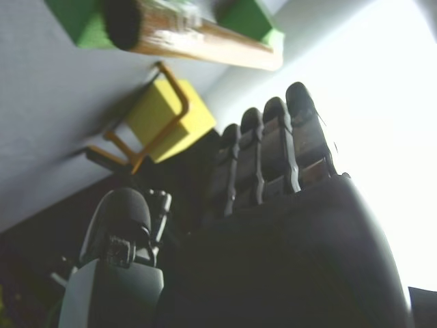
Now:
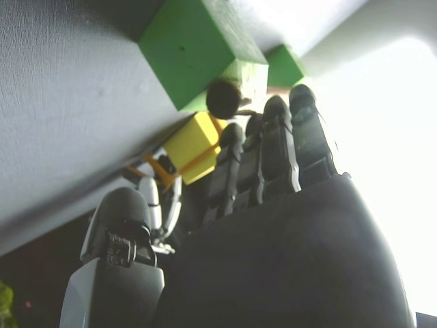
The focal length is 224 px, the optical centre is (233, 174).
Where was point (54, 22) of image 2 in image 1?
out of view
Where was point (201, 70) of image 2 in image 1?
out of view
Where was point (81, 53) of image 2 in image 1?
out of view
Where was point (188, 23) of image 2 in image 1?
out of view
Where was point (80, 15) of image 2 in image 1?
out of view
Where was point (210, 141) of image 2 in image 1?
[174, 111]
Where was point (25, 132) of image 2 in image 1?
out of view
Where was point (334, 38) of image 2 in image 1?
out of view
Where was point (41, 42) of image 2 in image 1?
out of view
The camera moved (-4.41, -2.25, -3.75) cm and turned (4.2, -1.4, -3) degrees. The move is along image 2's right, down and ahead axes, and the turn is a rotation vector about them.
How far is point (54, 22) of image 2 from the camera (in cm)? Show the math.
Same point in image 1: out of view, so can't triangulate
Estimated depth ≈ 12.4 cm
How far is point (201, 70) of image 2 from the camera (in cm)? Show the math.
Same point in image 1: out of view, so can't triangulate
Estimated depth ≈ 16.1 cm
